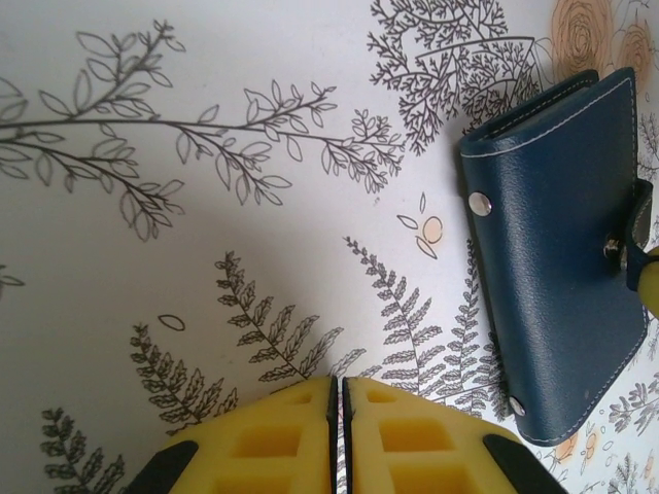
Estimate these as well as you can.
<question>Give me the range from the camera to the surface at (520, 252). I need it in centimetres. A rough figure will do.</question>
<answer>11 centimetres</answer>
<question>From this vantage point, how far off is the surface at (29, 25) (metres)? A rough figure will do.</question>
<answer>0.06 metres</answer>
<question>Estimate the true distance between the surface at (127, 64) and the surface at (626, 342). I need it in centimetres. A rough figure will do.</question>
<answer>18 centimetres</answer>
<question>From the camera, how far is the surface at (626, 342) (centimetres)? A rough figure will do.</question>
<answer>15 centimetres</answer>
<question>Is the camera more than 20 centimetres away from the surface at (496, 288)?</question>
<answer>no</answer>
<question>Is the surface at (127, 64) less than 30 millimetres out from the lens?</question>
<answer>no</answer>
